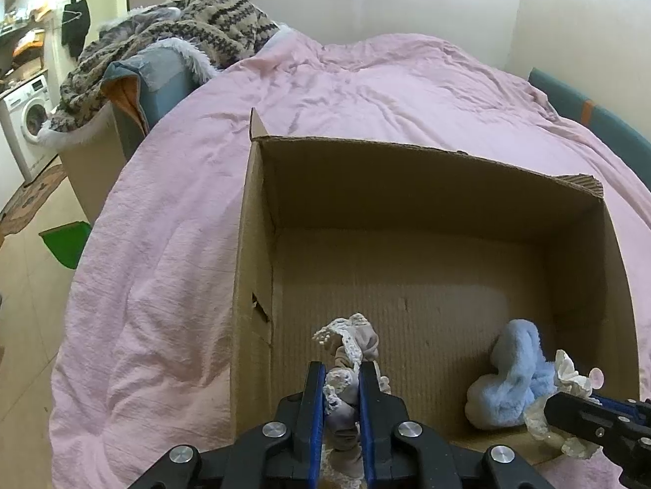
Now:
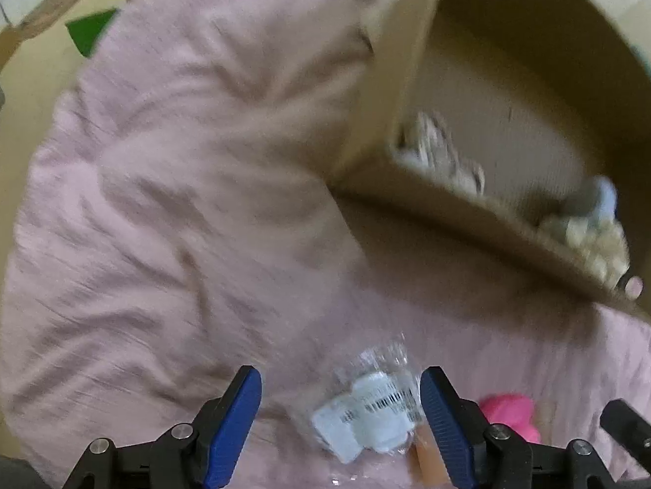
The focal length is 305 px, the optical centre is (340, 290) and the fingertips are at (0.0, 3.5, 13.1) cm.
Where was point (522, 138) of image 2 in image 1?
[427, 317]
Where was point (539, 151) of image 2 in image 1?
[448, 317]
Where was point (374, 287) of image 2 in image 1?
out of view
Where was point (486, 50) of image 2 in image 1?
[366, 246]
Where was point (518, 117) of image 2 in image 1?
[418, 298]
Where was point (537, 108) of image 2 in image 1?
[439, 265]
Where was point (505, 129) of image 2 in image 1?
[406, 320]
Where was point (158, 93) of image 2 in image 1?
[122, 383]
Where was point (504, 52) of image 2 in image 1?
[386, 234]
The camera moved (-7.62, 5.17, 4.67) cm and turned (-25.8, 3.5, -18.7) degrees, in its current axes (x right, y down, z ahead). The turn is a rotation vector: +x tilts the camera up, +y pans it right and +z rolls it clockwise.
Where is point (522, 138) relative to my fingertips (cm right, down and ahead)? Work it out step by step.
Match in image 1: (427, 317)
Lens distortion: too large to triangulate
Estimated depth ≈ 17.8 cm
Right of the camera ≈ 13.6 cm
Down from the camera ≈ -11.3 cm
From the fingertips = (right, down, depth) - fingertips = (13.6, -11.3, 17.8) - (0.0, 3.5, 13.1) = (13.6, -14.8, 4.7) cm
Between the fingers? no
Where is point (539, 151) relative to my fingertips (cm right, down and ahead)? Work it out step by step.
Match in image 1: (448, 317)
Lens distortion: too large to triangulate
Estimated depth ≈ 18.2 cm
Right of the camera ≈ 15.4 cm
Down from the camera ≈ -10.8 cm
From the fingertips = (right, down, depth) - fingertips = (15.4, -10.8, 18.2) - (0.0, 3.5, 13.1) = (15.4, -14.3, 5.1) cm
Between the fingers? no
